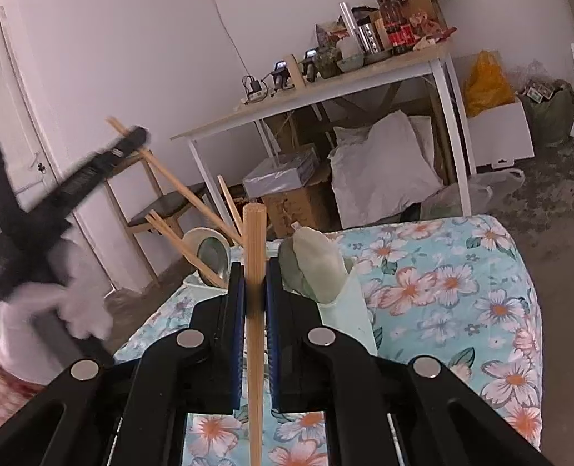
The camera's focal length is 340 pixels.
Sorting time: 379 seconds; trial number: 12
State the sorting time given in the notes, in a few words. 379 seconds
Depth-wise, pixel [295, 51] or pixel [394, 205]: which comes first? From the camera's viewpoint, the closer of pixel [295, 51] and pixel [394, 205] is pixel [394, 205].
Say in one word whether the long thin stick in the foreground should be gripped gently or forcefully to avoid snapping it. Gently
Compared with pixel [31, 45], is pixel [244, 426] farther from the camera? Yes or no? No.
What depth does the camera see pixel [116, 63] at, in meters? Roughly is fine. The camera is separated from pixel [116, 63] by 1.7m.
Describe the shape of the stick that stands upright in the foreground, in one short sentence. It is long, thin and straight.
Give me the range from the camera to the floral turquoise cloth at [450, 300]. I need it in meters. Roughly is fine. The floral turquoise cloth at [450, 300] has a depth from the camera of 0.4m.
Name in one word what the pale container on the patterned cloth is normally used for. Storage
